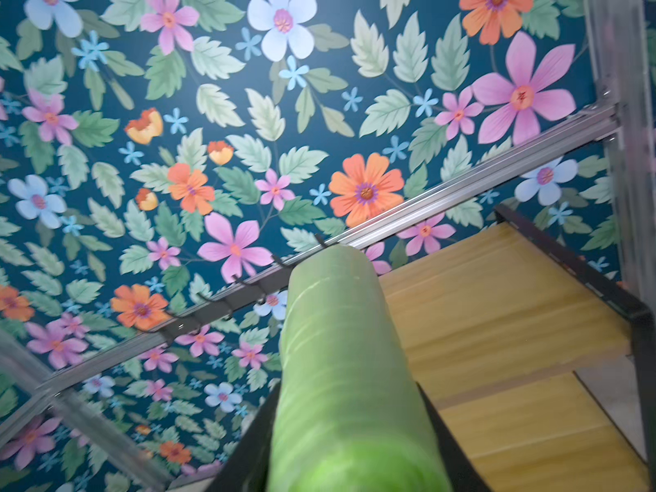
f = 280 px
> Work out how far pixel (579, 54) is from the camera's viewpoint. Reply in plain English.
33.4 cm from the camera.
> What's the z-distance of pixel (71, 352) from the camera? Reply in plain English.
About 64.6 cm.
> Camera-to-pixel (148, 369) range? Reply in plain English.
I'd estimate 65.5 cm.
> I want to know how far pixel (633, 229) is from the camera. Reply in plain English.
The depth is 39.4 cm.
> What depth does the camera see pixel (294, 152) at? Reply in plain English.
Maybe 41.6 cm.
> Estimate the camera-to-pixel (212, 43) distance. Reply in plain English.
36.2 cm or so.
